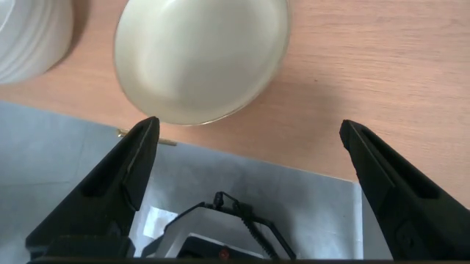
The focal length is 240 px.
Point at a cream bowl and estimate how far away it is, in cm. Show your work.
Pixel: (200, 54)
Edge pixels: (114, 62), (279, 62)
Span in pixels = 279 - 114 = 165 px
True span ≈ 14.1 cm
Depth = focal length * true span / span in pixels = 240 * 14.1 / 165 = 20.5 cm
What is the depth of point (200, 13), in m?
0.220
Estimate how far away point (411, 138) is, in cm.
16.0
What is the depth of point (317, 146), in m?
0.177
